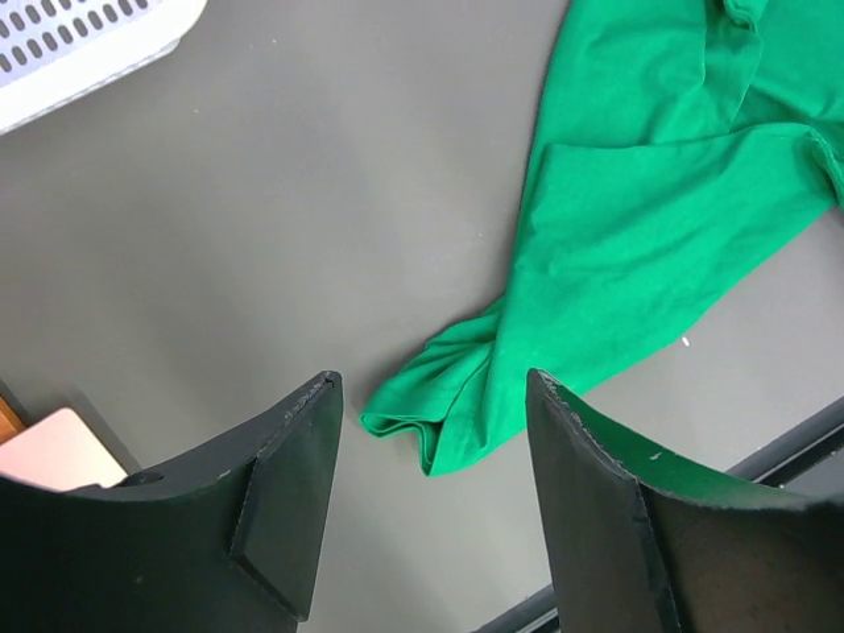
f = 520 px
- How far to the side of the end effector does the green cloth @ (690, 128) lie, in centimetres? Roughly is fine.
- right by 18 cm
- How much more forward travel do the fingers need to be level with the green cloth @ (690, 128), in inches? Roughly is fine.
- 10 in
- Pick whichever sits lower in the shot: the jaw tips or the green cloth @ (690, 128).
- the jaw tips
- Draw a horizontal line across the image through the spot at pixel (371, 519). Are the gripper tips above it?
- yes
